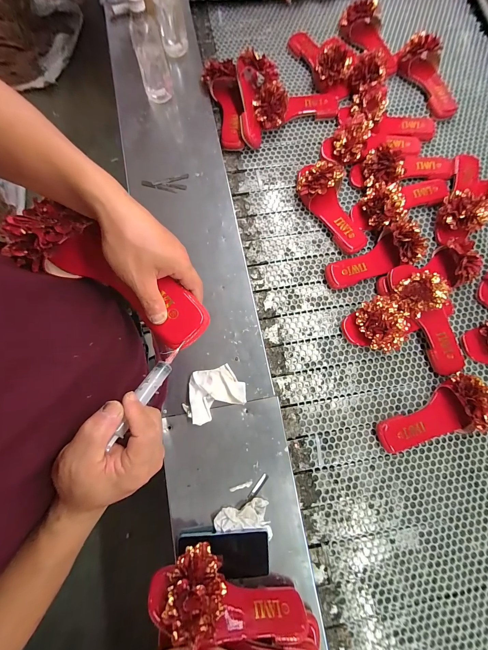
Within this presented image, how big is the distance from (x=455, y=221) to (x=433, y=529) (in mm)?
659

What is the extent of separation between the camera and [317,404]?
1.780ft

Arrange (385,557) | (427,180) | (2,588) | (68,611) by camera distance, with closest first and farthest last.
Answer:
(2,588) → (385,557) → (427,180) → (68,611)

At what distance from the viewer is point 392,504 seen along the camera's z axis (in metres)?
0.506

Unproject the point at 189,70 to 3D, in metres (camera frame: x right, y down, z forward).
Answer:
(-0.146, -0.685, 0.680)

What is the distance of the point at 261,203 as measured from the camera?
2.097 feet

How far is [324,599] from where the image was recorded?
18.70 inches

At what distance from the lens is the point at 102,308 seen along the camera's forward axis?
28.6cm

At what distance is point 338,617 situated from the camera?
1.543 feet

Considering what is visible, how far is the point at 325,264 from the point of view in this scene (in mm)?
610

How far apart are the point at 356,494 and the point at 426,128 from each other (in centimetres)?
91.6

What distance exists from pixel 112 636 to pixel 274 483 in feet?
4.796

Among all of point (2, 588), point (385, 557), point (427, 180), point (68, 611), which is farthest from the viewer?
point (68, 611)

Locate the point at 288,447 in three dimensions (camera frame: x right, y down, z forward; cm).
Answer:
(8.8, 24.5, 50.4)

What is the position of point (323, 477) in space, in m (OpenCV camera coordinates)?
(0.161, 0.311, 0.516)

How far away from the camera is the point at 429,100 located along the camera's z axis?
0.691 metres

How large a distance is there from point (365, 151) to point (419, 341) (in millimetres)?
469

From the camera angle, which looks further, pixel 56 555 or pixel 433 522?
pixel 433 522

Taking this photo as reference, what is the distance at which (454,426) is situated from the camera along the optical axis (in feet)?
1.721

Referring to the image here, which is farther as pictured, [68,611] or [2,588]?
[68,611]

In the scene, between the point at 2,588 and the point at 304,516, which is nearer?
the point at 2,588

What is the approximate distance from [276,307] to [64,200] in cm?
42.7

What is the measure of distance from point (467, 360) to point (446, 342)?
0.084 meters
